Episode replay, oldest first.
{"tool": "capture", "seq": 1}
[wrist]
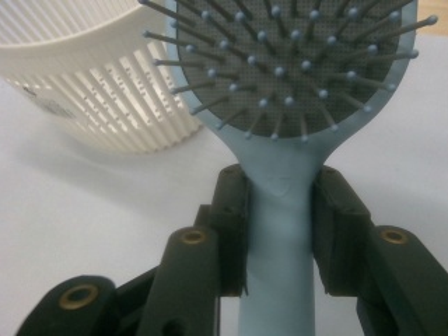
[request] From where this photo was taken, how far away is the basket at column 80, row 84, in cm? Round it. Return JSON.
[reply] {"answer_cm": 17}
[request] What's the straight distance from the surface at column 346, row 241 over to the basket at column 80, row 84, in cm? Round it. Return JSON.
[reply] {"answer_cm": 16}
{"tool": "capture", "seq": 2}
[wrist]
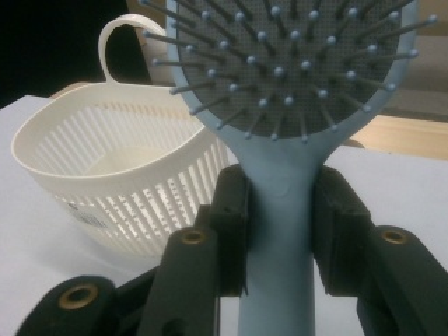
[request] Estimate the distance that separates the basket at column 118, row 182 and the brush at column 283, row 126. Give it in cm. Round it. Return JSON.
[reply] {"answer_cm": 13}
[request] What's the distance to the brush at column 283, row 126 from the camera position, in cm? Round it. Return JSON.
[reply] {"answer_cm": 8}
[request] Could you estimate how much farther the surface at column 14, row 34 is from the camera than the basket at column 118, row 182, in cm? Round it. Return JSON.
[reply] {"answer_cm": 95}
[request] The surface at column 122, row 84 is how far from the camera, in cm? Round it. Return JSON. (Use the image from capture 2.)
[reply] {"answer_cm": 28}
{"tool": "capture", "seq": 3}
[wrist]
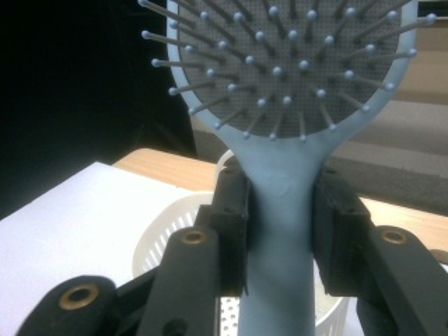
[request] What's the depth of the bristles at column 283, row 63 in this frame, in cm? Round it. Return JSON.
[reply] {"answer_cm": 8}
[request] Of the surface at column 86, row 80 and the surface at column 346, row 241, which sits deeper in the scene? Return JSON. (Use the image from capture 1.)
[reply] {"answer": "surface at column 86, row 80"}
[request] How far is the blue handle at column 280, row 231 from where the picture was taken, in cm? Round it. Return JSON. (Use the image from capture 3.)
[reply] {"answer_cm": 9}
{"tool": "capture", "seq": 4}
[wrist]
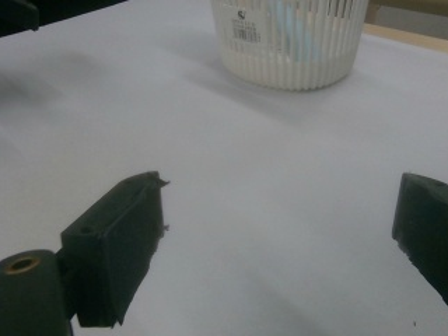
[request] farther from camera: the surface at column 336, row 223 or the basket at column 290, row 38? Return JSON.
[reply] {"answer": "basket at column 290, row 38"}
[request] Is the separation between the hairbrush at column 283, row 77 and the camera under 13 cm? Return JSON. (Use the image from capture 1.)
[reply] {"answer": true}
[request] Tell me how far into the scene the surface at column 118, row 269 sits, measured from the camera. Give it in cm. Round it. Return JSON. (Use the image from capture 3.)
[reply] {"answer_cm": 35}
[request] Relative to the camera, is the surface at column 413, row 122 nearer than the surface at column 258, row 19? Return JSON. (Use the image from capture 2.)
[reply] {"answer": false}
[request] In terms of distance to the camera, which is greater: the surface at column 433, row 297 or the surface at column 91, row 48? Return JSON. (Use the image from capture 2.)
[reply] {"answer": "surface at column 91, row 48"}
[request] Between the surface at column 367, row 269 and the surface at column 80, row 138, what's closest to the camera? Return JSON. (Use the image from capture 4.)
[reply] {"answer": "surface at column 367, row 269"}
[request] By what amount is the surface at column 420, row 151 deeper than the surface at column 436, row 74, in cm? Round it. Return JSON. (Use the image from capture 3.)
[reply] {"answer_cm": 32}
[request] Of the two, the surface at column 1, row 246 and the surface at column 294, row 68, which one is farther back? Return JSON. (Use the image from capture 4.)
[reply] {"answer": "surface at column 294, row 68"}
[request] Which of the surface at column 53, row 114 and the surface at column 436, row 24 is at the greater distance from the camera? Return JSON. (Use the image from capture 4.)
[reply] {"answer": "surface at column 436, row 24"}
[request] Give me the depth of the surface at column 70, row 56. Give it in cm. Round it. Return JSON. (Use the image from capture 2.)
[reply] {"answer_cm": 135}
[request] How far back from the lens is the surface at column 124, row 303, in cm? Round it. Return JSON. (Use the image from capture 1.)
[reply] {"answer_cm": 7}
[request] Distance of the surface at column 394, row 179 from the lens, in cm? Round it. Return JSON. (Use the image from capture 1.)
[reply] {"answer_cm": 18}
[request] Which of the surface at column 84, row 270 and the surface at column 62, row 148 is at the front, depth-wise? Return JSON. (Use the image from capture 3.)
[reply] {"answer": "surface at column 84, row 270"}
